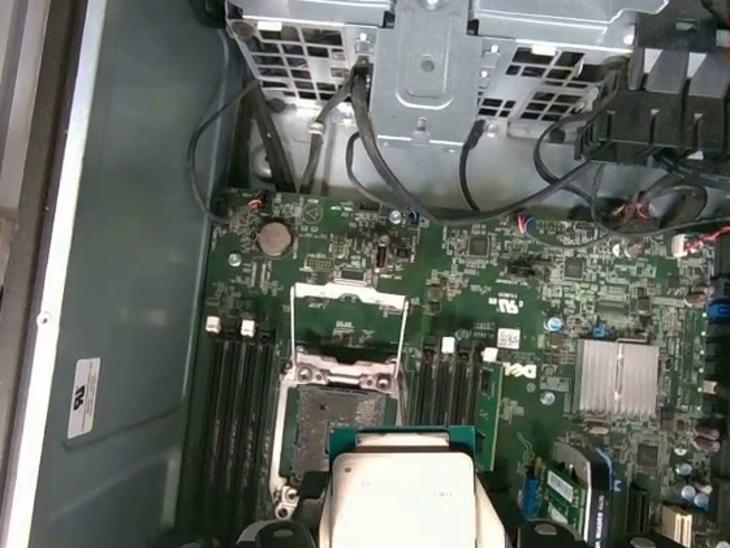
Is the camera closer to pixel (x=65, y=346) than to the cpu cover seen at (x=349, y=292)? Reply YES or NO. YES.
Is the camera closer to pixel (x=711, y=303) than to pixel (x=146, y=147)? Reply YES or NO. NO.
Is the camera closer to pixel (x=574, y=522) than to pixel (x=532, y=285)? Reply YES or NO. YES.
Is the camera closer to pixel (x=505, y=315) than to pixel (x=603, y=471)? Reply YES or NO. NO.
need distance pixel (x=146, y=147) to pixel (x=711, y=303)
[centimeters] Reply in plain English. That's roughly 31.9 centimeters.
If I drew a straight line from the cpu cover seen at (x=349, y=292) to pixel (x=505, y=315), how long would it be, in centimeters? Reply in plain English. It's about 9.4 centimeters.
